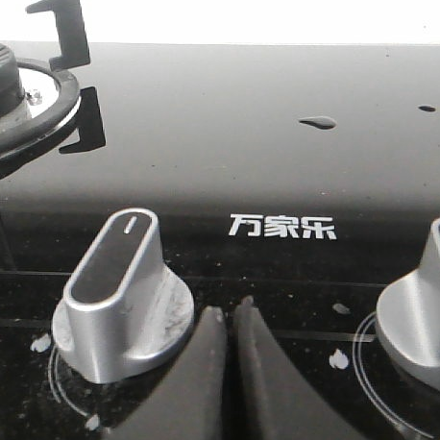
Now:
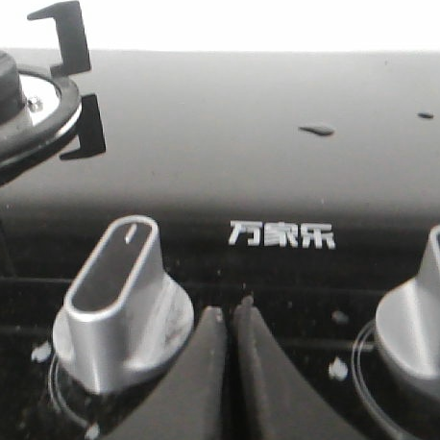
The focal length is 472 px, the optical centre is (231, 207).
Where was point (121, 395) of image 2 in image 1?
[121, 385]
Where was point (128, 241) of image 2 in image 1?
[127, 233]
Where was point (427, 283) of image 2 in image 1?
[429, 275]
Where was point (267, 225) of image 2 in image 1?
[268, 218]
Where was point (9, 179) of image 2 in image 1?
[8, 171]
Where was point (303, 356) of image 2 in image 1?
[303, 348]
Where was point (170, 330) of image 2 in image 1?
[170, 322]
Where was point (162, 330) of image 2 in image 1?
[162, 321]
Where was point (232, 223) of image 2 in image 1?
[233, 216]
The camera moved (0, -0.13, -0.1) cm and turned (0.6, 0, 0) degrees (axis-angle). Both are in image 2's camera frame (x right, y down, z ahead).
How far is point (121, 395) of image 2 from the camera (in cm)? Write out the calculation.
In image 1: (121, 385)
Lens distortion: small
Without the rotation = (121, 385) rotated by (-0.6, 0, 0) degrees = (121, 391)
Disparity in y = 391 − 395 = -4 px, too small to triangulate
Depth ≈ 14.2 cm
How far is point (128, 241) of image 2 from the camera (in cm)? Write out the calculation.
In image 1: (127, 233)
Lens distortion: small
Without the rotation = (127, 233) rotated by (-0.6, 0, 0) degrees = (127, 238)
Disparity in y = 238 − 241 = -3 px, too small to triangulate
Depth ≈ 14.2 cm
